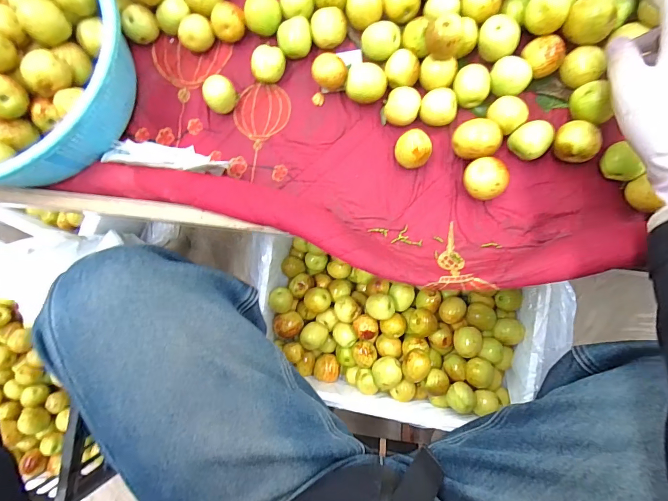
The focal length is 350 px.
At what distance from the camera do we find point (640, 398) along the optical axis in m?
0.296

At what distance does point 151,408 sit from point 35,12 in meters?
0.369

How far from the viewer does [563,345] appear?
1.392 feet

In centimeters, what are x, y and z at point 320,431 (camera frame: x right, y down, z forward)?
(-1.6, 21.1, 41.1)

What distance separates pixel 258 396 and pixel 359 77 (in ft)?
1.102

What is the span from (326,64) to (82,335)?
1.062 feet

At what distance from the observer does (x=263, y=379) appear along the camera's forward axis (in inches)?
14.20

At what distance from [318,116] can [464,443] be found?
39.9 centimetres

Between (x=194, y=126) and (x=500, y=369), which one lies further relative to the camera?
(x=500, y=369)

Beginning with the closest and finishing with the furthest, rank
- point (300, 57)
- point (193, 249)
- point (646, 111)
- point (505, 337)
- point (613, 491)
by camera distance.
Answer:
point (646, 111) < point (613, 491) < point (300, 57) < point (505, 337) < point (193, 249)

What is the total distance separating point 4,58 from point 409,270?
413 mm

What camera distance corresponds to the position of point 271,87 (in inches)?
15.42

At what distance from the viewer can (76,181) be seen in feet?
1.240

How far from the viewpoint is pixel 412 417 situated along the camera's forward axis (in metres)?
0.477

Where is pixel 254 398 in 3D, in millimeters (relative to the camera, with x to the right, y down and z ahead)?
(-79, 148, 353)

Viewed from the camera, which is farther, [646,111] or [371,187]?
[371,187]

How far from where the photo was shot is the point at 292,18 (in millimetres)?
366

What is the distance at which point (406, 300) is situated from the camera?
1.630ft

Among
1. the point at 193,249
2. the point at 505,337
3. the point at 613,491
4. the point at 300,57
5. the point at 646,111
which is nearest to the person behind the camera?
the point at 646,111

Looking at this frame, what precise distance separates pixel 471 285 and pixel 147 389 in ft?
0.958

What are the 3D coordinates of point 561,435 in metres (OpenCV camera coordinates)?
(0.208, 0.170, 0.324)

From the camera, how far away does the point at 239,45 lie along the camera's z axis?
395mm
